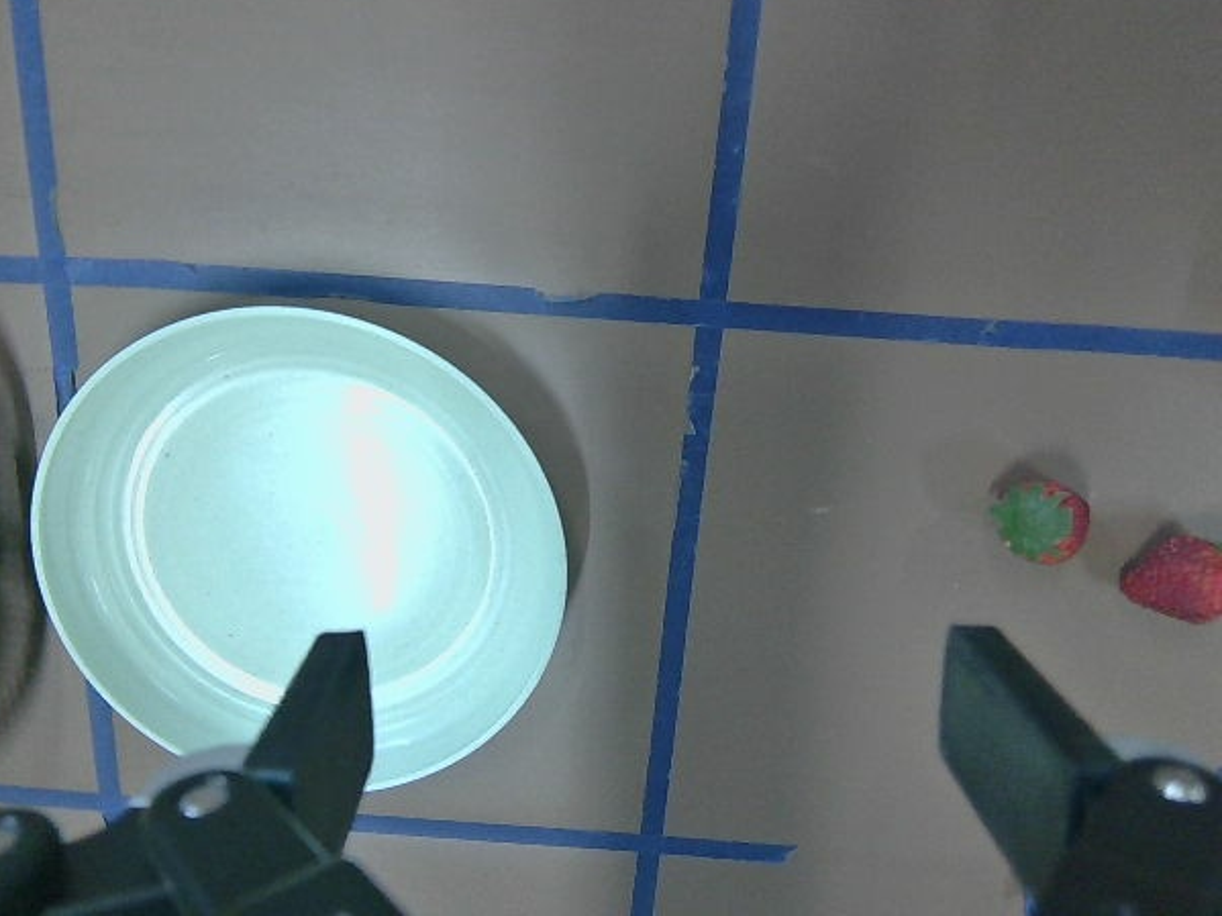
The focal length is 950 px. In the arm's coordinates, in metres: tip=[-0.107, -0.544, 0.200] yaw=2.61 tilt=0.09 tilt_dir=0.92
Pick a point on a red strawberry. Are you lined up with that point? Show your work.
Red strawberry: at (1174, 580)
Where the gripper would land: (633, 373)
Offset right in the image ≈ 0.197 m
Offset up in the image ≈ -0.076 m
Image right, in the arm's axes = (cos(yaw), sin(yaw)) = (cos(2.61), sin(2.61)) = (-0.862, 0.507)
Image up, in the arm's axes = (-sin(yaw), cos(yaw)) = (-0.507, -0.862)
Move = offset right × image right + offset up × image up = 0.197 × (-0.862, 0.507) + (-0.076) × (-0.507, -0.862) = (-0.131, 0.165) m
New position = tip + move = (-0.107, -0.544) + (-0.131, 0.165) = (-0.238, -0.379) m
Distance to move = √((-0.131)² + 0.165²) = 0.211 m
Lined up (within 0.02 m)? 0.211 ≥ 0.02, so no
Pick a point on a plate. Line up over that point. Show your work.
Plate: at (268, 478)
Where the gripper would land: (633, 373)
Offset right in the image ≈ -0.138 m
Offset up in the image ≈ -0.038 m
Image right, in the arm's axes = (cos(yaw), sin(yaw)) = (cos(2.61), sin(2.61)) = (-0.862, 0.507)
Image up, in the arm's axes = (-sin(yaw), cos(yaw)) = (-0.507, -0.862)
Move = offset right × image right + offset up × image up = -0.138 × (-0.862, 0.507) + (-0.038) × (-0.507, -0.862) = (0.138, -0.037) m
New position = tip + move = (-0.107, -0.544) + (0.138, -0.037) = (0.031, -0.581) m
Distance to move = √(0.138² + (-0.037)²) = 0.143 m
Already lined up (within 0.02 m)? 0.143 ≥ 0.02, so no
